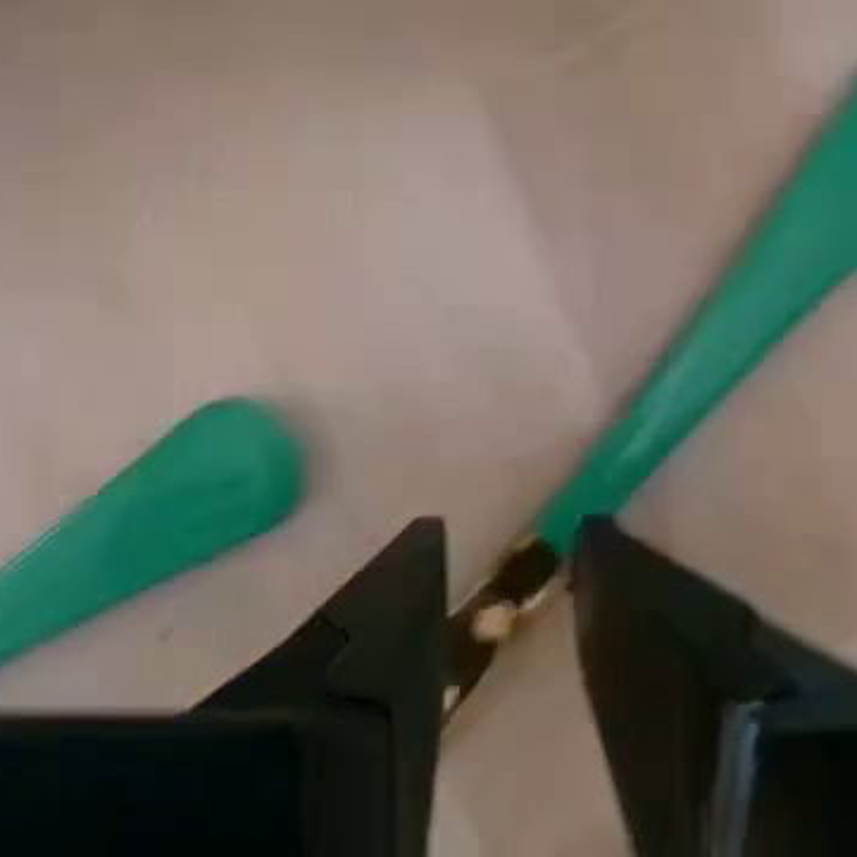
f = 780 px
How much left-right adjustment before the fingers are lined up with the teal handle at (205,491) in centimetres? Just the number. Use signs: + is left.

+4.9

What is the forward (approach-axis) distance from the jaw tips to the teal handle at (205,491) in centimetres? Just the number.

2.1

